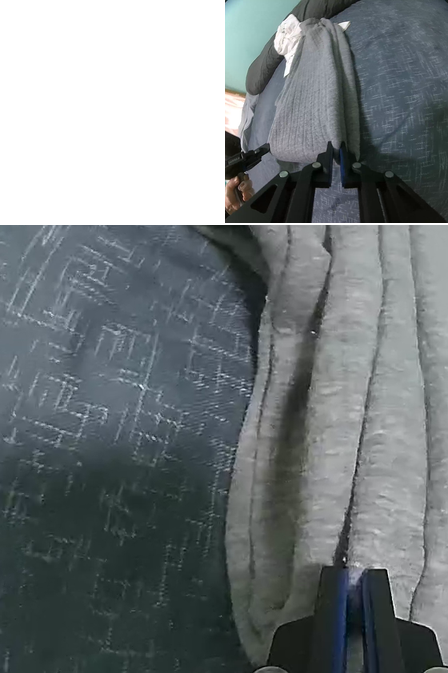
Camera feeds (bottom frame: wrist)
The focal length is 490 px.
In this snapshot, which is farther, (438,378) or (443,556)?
(438,378)

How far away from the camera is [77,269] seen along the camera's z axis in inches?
5.87

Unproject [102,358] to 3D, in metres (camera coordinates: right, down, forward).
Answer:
(-0.039, -0.027, 0.149)

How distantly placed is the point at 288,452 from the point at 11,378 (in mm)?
89

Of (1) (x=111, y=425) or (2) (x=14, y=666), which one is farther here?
(1) (x=111, y=425)

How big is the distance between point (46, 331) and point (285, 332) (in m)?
0.079

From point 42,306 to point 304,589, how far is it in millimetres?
114

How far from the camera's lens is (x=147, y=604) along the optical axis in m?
0.140

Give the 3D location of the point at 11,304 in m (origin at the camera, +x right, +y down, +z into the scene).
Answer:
(-0.068, -0.043, 0.138)

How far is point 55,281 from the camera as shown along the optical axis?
0.476 ft

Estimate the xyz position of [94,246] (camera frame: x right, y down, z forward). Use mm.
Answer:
(-47, -67, 153)

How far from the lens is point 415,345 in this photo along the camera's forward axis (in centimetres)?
15.4

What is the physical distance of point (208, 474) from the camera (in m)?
0.158

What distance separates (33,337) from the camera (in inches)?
5.49

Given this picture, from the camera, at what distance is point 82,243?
0.496 ft

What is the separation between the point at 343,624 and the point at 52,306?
0.123 m

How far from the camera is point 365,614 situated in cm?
9.9

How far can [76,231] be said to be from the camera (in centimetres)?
15.1

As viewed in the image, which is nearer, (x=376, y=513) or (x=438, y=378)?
(x=376, y=513)

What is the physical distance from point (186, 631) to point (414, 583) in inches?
2.76

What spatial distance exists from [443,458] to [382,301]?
0.057m
